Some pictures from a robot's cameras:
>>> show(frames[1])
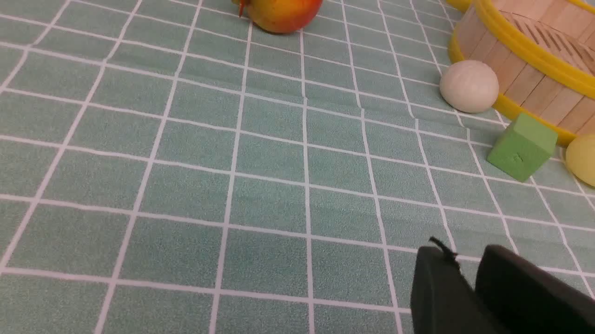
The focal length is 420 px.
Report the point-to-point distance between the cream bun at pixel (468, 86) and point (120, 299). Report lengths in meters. Roughly 0.323 m
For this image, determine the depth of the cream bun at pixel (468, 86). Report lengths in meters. Roughly 0.372 m
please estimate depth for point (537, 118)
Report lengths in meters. Roughly 0.389 m
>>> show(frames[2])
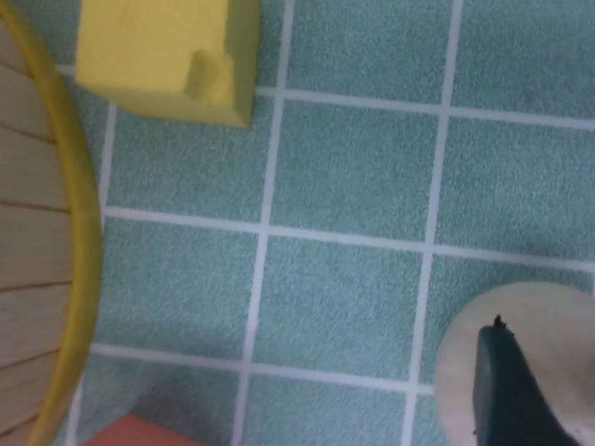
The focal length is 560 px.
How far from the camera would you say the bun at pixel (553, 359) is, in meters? Roughly 0.121 m
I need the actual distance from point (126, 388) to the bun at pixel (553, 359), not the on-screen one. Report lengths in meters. Roughly 0.123 m
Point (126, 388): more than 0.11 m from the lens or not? Yes
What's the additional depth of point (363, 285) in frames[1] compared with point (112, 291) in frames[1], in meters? Roughly 0.040 m
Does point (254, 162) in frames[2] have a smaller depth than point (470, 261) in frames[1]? Yes
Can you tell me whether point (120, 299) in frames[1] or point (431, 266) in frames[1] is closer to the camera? Point (431, 266) in frames[1]
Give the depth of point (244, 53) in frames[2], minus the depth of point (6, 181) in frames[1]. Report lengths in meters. -0.062 m
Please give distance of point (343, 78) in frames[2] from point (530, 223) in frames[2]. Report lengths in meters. Roughly 0.066 m
